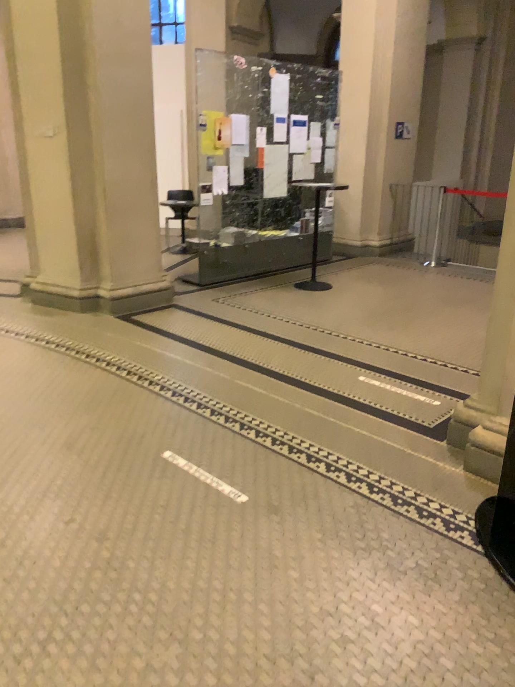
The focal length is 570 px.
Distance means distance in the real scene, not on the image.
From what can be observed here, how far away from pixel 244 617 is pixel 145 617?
329 millimetres

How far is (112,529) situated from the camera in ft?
7.64

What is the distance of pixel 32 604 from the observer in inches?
76.9

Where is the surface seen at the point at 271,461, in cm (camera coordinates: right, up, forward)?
(7, -63, 286)

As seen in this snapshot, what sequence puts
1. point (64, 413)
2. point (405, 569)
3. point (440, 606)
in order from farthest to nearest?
point (64, 413), point (405, 569), point (440, 606)

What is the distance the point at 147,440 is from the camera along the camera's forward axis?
3.06 metres

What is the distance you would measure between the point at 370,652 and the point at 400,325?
3502 millimetres

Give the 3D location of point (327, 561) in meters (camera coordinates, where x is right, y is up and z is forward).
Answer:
(0.27, -0.85, 2.17)

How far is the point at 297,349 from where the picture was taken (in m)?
4.44

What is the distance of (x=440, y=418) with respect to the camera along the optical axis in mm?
3281

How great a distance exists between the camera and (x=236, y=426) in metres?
3.23

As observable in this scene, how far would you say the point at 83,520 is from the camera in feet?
7.79

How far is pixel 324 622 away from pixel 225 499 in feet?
2.55

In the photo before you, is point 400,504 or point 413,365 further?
point 413,365

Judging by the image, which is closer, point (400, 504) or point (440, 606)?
point (440, 606)

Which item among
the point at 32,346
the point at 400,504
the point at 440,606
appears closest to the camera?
the point at 440,606

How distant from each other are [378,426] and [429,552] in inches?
41.5

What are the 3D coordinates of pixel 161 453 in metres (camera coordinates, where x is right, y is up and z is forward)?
(-0.49, -0.60, 2.92)

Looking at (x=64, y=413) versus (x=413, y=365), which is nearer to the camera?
(x=64, y=413)

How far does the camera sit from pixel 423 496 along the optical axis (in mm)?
2568

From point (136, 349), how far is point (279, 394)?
1.31 m

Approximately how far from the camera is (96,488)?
2.60 meters

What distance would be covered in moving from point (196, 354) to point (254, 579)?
2.40m
